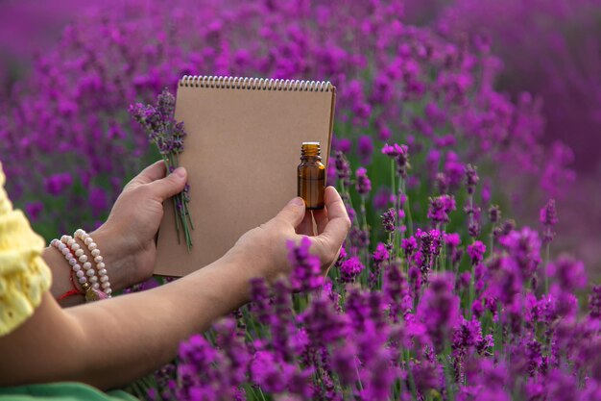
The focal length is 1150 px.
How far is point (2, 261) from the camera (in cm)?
79.7
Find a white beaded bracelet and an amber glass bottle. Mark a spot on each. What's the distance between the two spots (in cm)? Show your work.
White beaded bracelet: at (96, 260), depth: about 104.4 cm
Amber glass bottle: at (311, 176), depth: about 100.6 cm
Difference in the image plane: about 20.9 cm
Depth difference = 104.4 - 100.6 = 3.8 cm
Total distance = sqrt(difference in the image plane^2 + depth difference^2) = sqrt(20.9^2 + 3.8^2) = 21.2 cm
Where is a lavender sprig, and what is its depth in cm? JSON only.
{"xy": [168, 152], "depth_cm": 107.3}
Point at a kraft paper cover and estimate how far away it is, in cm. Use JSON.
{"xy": [239, 162], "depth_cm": 107.3}
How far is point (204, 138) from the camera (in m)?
1.08
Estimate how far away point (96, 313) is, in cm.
85.7
